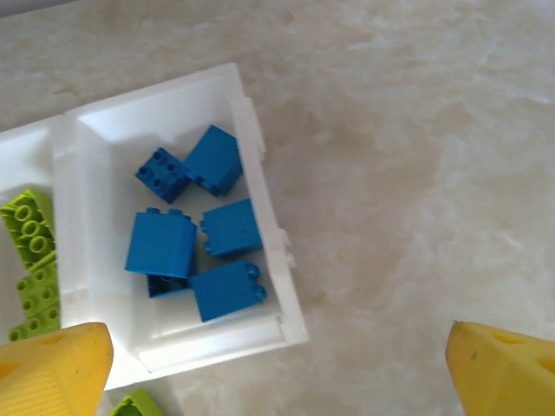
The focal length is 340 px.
Told to pick the object farther right in the photo, which should the robot choose: the blue brick @ [226, 289] or the lime green lego @ [28, 217]? -> the blue brick
To crop the lime green lego @ [28, 217] out of this picture while leaving the blue brick @ [226, 289] in, which edge, right or left, should the crop come from? -> left
If you slide a card upward over the picture from the bottom, which of the lime green lego @ [28, 217] or the blue brick @ [226, 289] disappears later? -> the lime green lego
